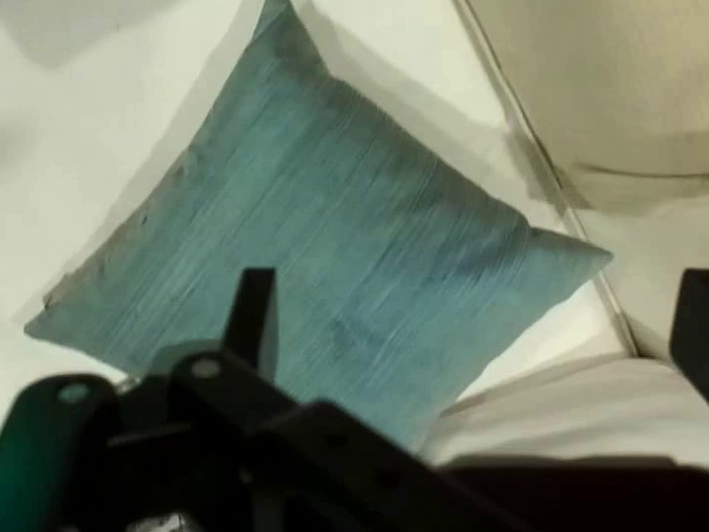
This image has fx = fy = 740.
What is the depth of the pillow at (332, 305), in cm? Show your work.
Physical size: about 30.7 cm
Edge pixels: (168, 173), (452, 401)
Size in the image = sqrt((452 - 168)^2 + (401 - 173)^2) = 364 px
Depth = focal length * physical size / size in the image = 740 * 30.7 / 364 = 62.4 cm
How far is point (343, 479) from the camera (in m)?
0.084
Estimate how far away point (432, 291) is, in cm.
59.4
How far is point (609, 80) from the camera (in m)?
0.583
